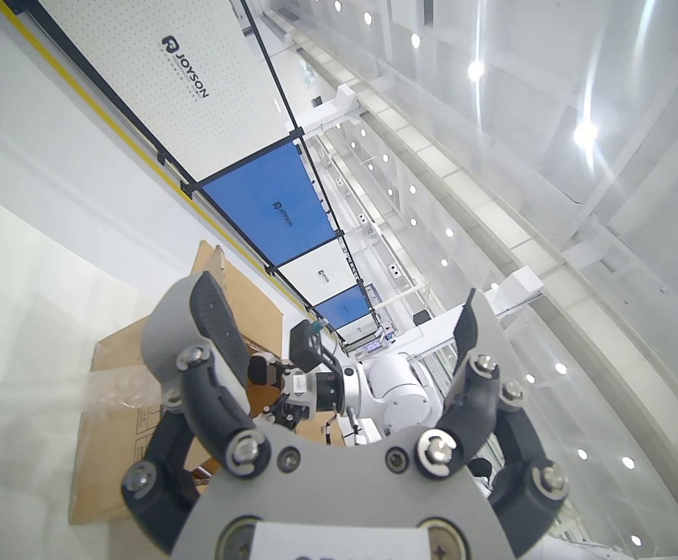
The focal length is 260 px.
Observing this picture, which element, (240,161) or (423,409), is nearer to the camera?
(423,409)

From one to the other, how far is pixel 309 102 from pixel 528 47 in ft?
26.983

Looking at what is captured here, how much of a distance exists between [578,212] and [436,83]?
6.060 m

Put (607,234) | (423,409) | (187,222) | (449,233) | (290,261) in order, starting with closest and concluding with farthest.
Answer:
(423,409), (187,222), (290,261), (607,234), (449,233)

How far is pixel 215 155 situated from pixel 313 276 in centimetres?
218.3

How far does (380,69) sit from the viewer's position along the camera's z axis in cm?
990.9

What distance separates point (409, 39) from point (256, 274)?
1043.4 centimetres

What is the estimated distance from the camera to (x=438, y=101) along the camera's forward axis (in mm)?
8428

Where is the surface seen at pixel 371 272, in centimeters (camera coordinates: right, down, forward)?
(121.0, -26.9, 944.7)

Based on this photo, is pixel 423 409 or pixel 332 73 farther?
pixel 332 73

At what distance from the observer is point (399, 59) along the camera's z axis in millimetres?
9150

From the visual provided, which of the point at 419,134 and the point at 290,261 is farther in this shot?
the point at 419,134

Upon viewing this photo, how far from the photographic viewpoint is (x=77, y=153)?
1.255 m

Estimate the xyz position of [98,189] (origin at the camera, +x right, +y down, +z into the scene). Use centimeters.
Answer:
(-126.0, -47.2, 129.5)

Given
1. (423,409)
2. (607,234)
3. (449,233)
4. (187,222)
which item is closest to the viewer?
(423,409)

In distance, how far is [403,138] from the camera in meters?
9.242

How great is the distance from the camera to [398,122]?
9562 millimetres

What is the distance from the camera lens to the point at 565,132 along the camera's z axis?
5.896m

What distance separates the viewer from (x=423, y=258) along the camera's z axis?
32.283 feet

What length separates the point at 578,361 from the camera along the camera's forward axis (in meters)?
6.448

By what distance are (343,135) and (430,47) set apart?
15.360 ft

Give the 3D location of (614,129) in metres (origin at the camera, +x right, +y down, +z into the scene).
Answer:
(6.120, -3.362, 4.969)

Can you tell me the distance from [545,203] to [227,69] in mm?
8315
